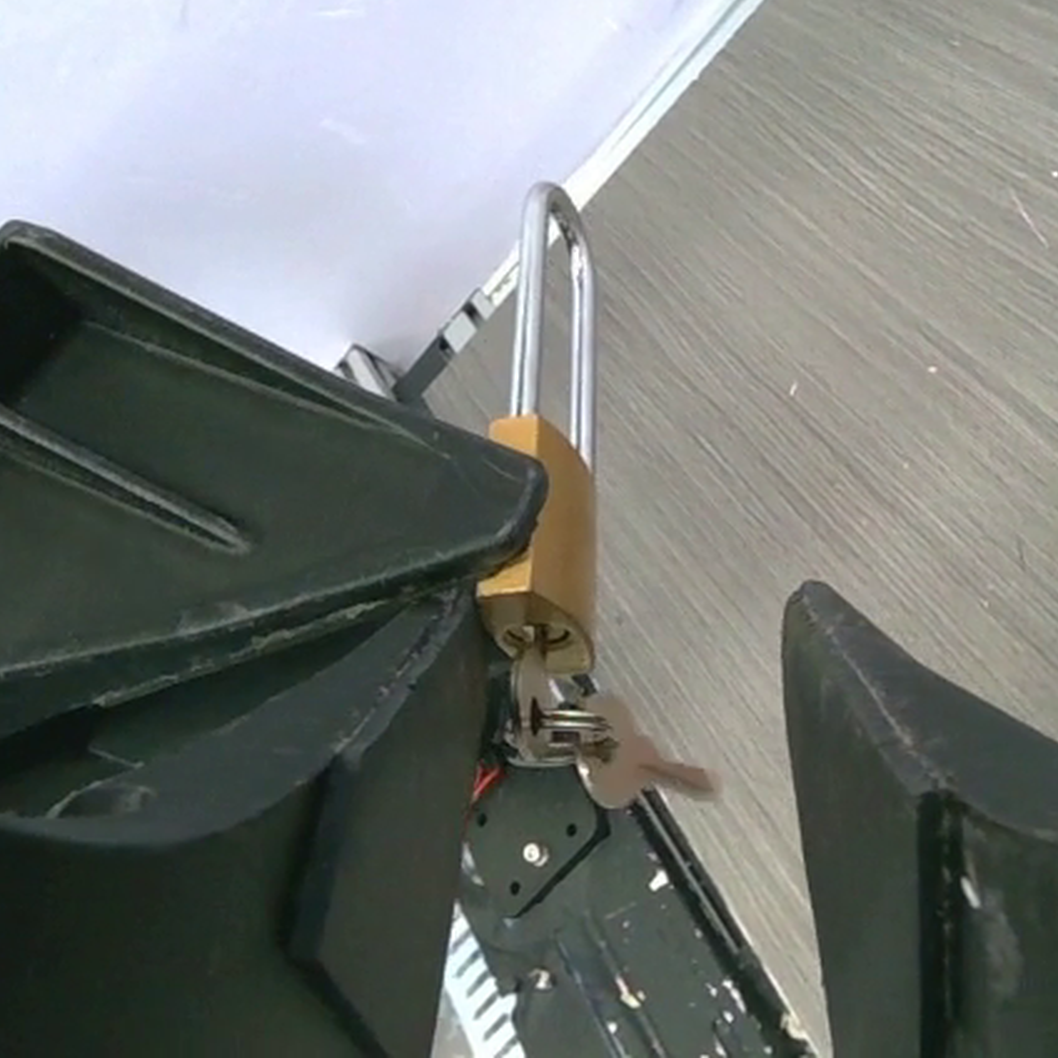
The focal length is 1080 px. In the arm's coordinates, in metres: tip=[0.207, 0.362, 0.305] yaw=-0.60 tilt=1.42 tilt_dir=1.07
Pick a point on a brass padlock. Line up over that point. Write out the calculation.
Brass padlock: at (542, 590)
Going straight down, the gripper lands at: (628, 603)
Error right in the image ≈ 0.001 m
Error up in the image ≈ -0.005 m
Image right, in the arm's axes = (cos(yaw), sin(yaw)) = (cos(-0.60), sin(-0.60)) = (0.825, -0.565)
Image up, in the arm's axes = (-sin(yaw), cos(yaw)) = (0.565, 0.825)
Move = error right * image right + error up * image up = 0.001 * (0.825, -0.565) + (-0.005) * (0.565, 0.825) = (-0.002, -0.005) m
New position = tip + move = (0.207, 0.362) + (-0.002, -0.005) = (0.205, 0.357) m
Length of the move = sqrt((-0.002)^2 + (-0.005)^2) = 0.005 m
Already lined up (within 0.02 m)? 0.005 < 0.02, so yes
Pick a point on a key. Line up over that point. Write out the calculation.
Key: at (622, 764)
Going straight down, the gripper lands at: (628, 603)
Error right in the image ≈ -0.009 m
Error up in the image ≈ -0.019 m
Image right, in the arm's axes = (cos(yaw), sin(yaw)) = (cos(-0.60), sin(-0.60)) = (0.825, -0.565)
Image up, in the arm's axes = (-sin(yaw), cos(yaw)) = (0.565, 0.825)
Move = error right * image right + error up * image up = -0.009 * (0.825, -0.565) + (-0.019) * (0.565, 0.825) = (-0.018, -0.011) m
New position = tip + move = (0.207, 0.362) + (-0.018, -0.011) = (0.189, 0.351) m
Length of the move = sqrt((-0.018)^2 + (-0.011)^2) = 0.021 m
Already lined up (within 0.02 m)? 0.021 >= 0.02, so no
